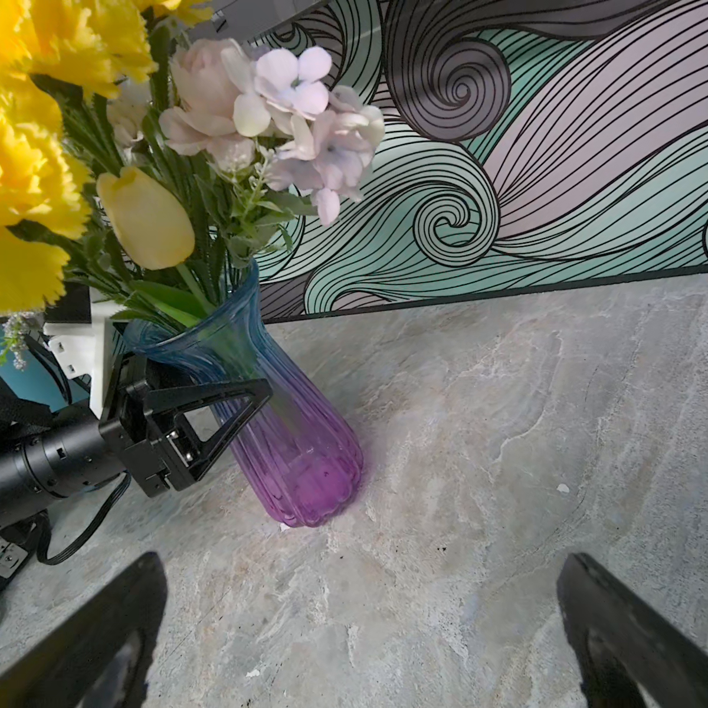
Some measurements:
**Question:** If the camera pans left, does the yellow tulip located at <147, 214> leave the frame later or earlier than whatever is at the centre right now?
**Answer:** later

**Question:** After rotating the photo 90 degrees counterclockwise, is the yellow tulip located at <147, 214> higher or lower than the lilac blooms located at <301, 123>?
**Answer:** lower

